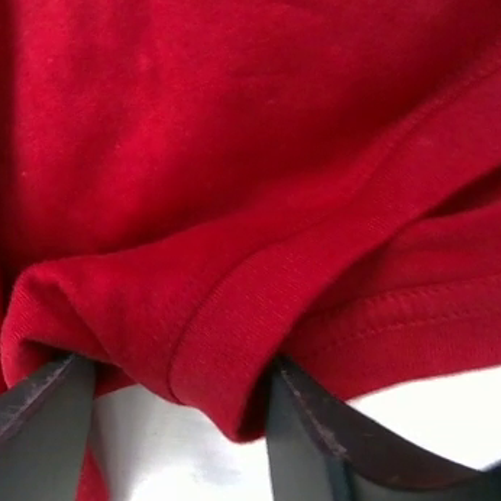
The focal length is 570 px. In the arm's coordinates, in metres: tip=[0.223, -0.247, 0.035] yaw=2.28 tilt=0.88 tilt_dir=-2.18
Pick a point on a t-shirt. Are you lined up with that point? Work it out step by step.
T-shirt: at (178, 165)
Spot straight below the gripper: (172, 363)
Offset right in the picture ≈ 0.004 m
Offset up in the picture ≈ 0.051 m
Picture right, in the arm's axes = (cos(yaw), sin(yaw)) = (cos(2.28), sin(2.28)) = (-0.651, 0.759)
Picture up, in the arm's axes = (-sin(yaw), cos(yaw)) = (-0.759, -0.651)
Move = offset right × picture right + offset up × picture up = 0.004 × (-0.651, 0.759) + 0.051 × (-0.759, -0.651) = (-0.041, -0.030) m
Goal = tip + move = (0.223, -0.247) + (-0.041, -0.030) = (0.182, -0.277) m
Distance to move = √((-0.041)² + (-0.030)²) = 0.051 m
Lined up (within 0.02 m)? 0.051 ≥ 0.02, so no
